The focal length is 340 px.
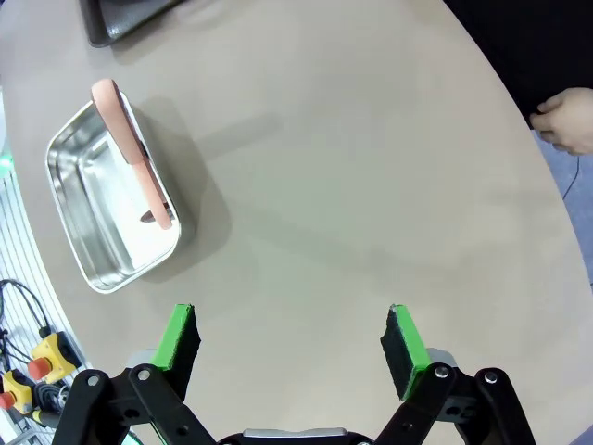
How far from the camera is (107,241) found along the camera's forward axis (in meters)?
0.335

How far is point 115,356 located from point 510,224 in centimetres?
47.3

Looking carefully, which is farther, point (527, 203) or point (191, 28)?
point (191, 28)

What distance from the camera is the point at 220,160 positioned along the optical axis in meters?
0.327

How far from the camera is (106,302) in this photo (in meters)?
0.346

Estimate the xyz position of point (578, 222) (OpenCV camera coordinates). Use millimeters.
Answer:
(1164, -20, 1046)

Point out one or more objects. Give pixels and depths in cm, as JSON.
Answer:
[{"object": "pan", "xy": [65, 167], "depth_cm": 31.5}]

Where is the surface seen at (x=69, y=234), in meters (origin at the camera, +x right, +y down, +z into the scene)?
(-0.233, 0.006, 0.286)

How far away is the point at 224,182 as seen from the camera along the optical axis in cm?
32.7

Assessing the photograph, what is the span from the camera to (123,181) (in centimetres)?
33.8

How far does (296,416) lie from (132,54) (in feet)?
1.518

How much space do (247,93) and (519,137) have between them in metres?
0.291

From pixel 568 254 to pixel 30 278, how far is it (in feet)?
2.911

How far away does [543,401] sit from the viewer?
29.4 centimetres

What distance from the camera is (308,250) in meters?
0.320

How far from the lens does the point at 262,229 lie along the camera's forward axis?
12.75 inches
